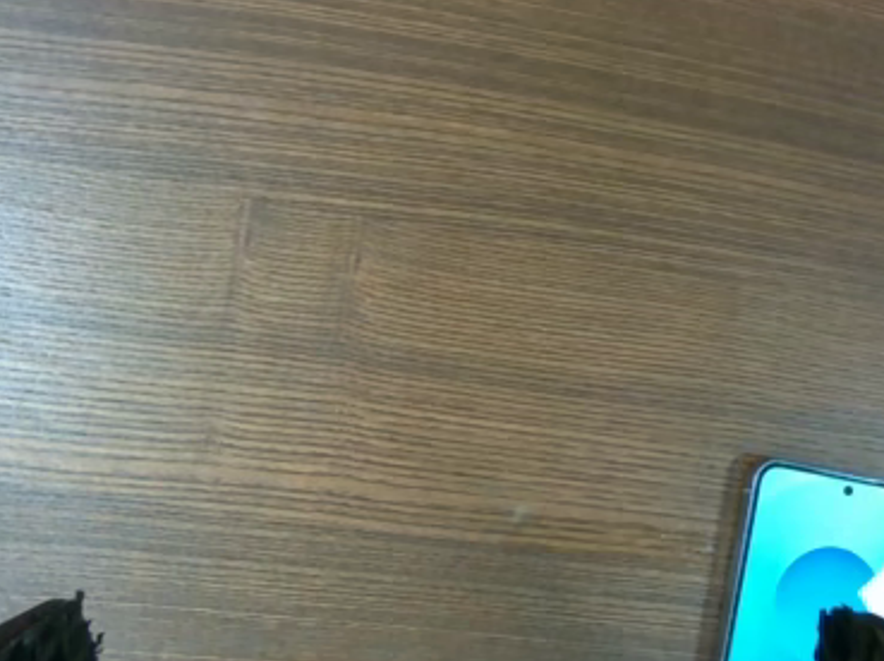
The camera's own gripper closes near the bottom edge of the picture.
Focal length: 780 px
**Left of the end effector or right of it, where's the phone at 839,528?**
right

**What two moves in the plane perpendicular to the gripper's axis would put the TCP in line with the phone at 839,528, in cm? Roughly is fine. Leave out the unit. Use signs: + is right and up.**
(13, -10)

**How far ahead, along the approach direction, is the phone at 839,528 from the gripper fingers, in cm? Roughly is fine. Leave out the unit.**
15

